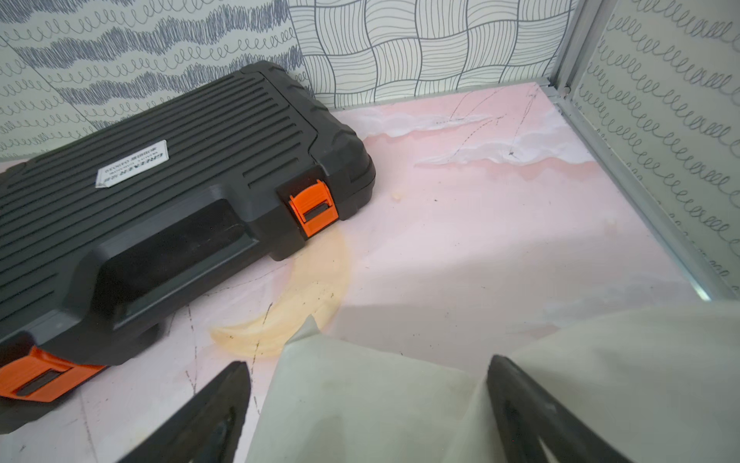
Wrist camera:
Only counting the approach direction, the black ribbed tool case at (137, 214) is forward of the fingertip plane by 13.7 centimeters.
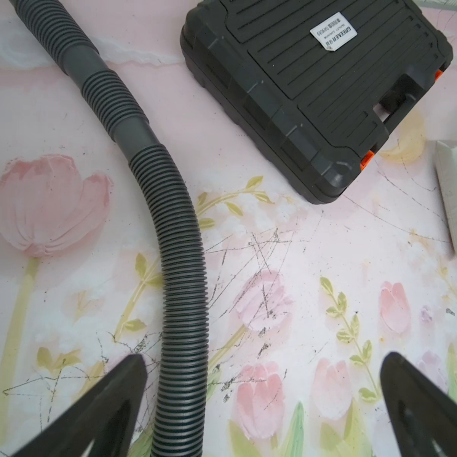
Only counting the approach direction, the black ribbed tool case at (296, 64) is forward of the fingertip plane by 31.1 centimeters.
